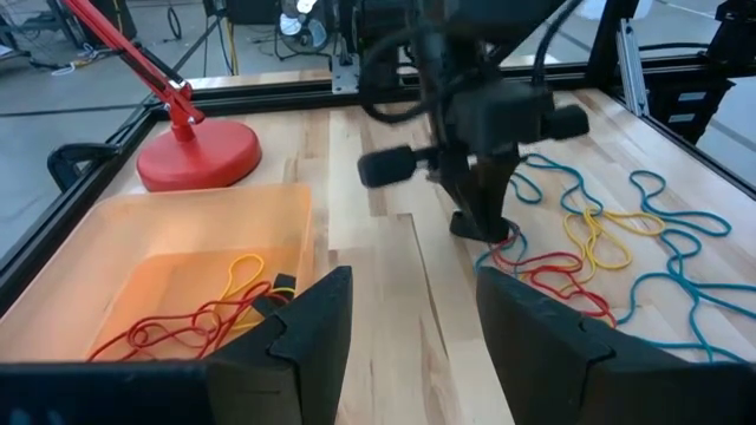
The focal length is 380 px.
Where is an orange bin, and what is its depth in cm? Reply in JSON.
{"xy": [139, 263], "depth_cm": 35.7}
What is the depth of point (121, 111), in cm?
265.2
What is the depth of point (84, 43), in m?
3.512
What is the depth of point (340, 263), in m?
0.352
